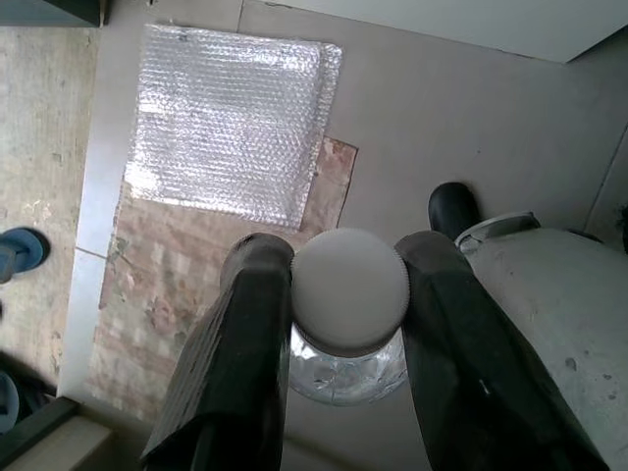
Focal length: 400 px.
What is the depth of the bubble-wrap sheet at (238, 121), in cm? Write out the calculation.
Real span ≈ 31.9 cm
Edge pixels: (137, 101), (322, 138)
Span in pixels = sqrt((322 - 137)^2 + (138 - 101)^2) = 189 px
Depth = focal length * real span / span in pixels = 400 * 31.9 / 189 = 67.5 cm
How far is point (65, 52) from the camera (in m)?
0.737
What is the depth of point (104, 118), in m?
0.686
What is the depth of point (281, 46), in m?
0.600
